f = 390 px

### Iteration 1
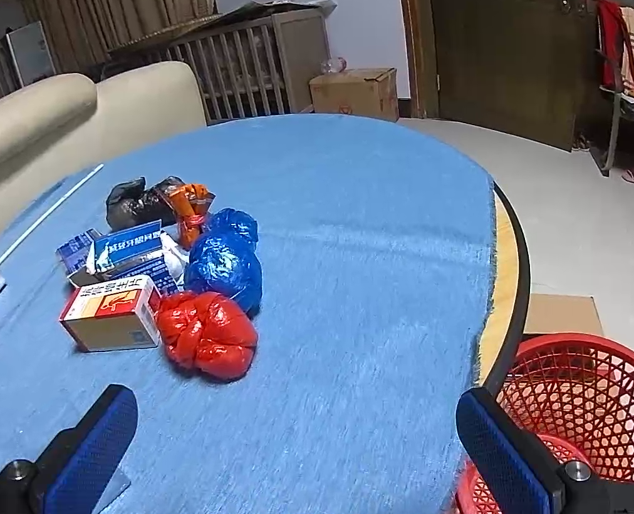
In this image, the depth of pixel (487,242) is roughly 35cm.
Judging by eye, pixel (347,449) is 21cm from the camera.
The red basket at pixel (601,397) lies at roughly 30cm from the camera.

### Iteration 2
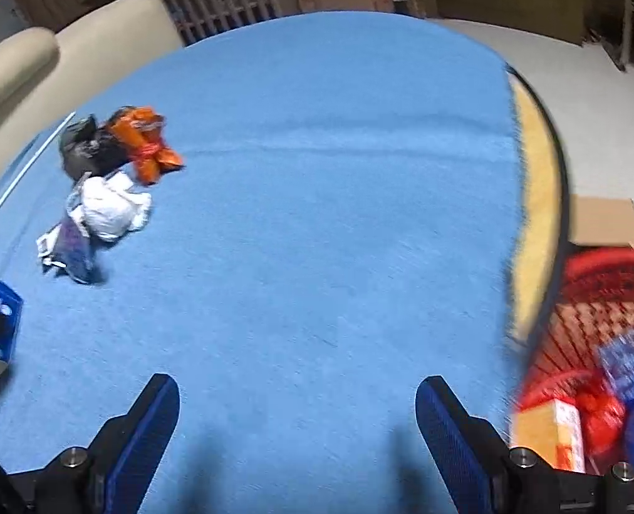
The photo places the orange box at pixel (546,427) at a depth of 27cm.
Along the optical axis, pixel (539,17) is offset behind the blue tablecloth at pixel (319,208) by 138cm.
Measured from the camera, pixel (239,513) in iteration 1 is 18cm away.
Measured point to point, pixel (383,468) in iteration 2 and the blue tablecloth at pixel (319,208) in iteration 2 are 16cm apart.
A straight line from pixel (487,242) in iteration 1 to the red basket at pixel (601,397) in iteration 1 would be 21cm long.
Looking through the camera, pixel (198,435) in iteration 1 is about 23cm away.
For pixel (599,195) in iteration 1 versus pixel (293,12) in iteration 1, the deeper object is pixel (293,12) in iteration 1.
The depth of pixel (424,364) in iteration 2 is 17cm.
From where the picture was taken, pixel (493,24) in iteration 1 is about 183cm away.
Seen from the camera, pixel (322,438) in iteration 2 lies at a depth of 16cm.
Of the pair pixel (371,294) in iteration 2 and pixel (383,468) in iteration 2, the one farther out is pixel (371,294) in iteration 2.
